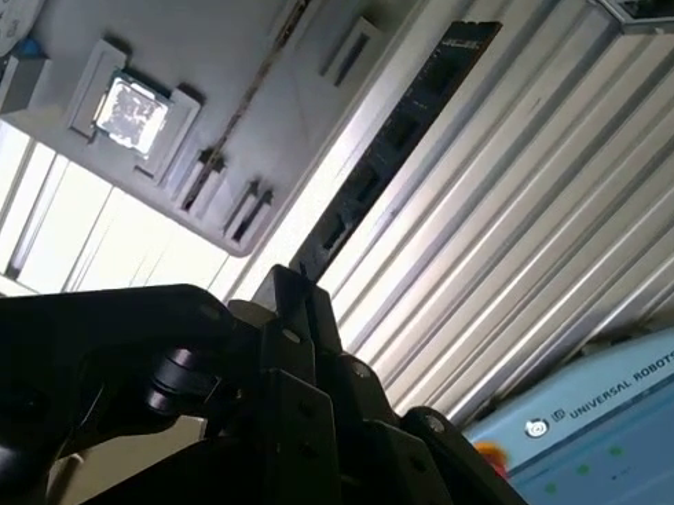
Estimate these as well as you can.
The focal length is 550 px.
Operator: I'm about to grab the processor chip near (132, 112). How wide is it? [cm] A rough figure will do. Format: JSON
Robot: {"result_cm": 4}
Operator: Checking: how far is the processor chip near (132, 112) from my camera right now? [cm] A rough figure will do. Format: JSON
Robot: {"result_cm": 31}
